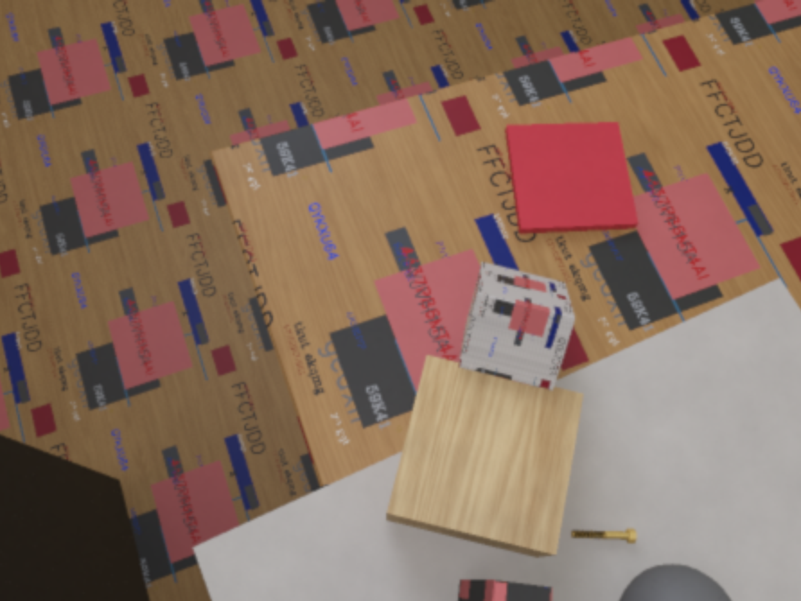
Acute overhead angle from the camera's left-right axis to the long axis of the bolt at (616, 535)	3 degrees
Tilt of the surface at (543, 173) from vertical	90 degrees
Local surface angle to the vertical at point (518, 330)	51 degrees
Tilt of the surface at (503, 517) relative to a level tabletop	0 degrees
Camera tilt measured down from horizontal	69 degrees
